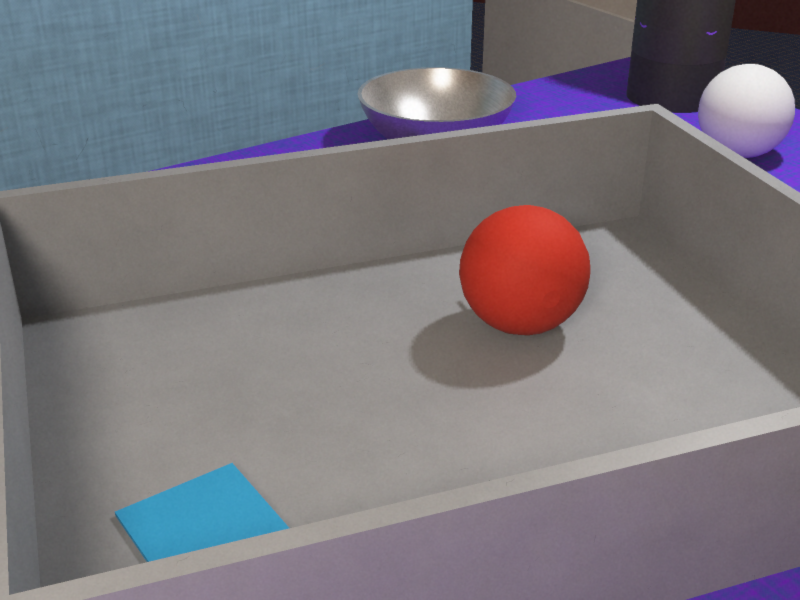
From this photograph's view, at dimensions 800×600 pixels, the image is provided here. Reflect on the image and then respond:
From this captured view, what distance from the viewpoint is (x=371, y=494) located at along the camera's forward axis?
17.50 inches

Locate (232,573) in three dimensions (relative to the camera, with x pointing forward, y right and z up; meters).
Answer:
(0.313, -0.050, -0.082)

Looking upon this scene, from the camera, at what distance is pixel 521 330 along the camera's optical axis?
0.531 metres

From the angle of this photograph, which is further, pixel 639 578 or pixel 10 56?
pixel 10 56

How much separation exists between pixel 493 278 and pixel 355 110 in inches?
27.02

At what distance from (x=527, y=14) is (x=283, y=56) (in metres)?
1.859

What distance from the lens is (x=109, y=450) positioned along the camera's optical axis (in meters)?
0.470

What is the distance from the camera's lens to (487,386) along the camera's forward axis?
51.2cm

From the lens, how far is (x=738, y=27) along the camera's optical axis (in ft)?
11.995

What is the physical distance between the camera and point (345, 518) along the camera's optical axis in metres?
0.328

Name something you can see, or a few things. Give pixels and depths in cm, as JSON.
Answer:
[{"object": "bowl", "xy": [434, 101], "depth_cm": 82.0}, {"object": "ball", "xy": [747, 109], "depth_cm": 72.0}]

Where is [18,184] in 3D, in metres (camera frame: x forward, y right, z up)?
(0.985, -0.361, 0.109)

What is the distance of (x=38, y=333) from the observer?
1.817ft

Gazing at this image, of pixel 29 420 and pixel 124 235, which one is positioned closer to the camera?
pixel 29 420

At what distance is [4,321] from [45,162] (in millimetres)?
580

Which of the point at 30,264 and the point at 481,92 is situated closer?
the point at 30,264

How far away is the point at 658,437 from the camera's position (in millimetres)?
478

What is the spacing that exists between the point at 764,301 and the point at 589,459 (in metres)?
0.256
